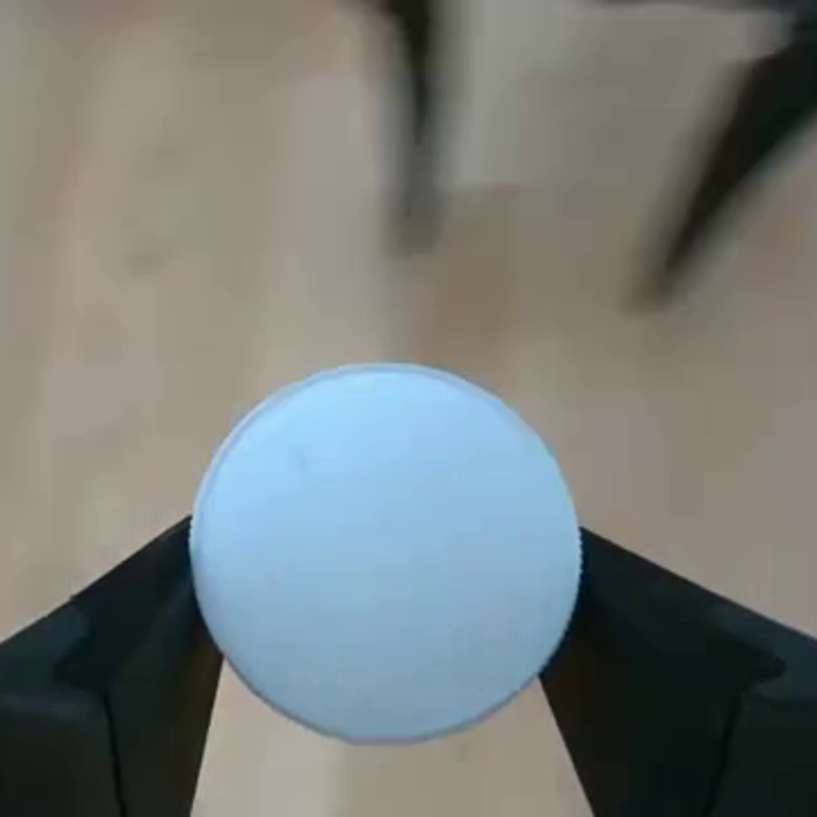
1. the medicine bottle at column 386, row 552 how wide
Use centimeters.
4.4 centimeters
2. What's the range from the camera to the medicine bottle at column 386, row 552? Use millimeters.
84 millimeters
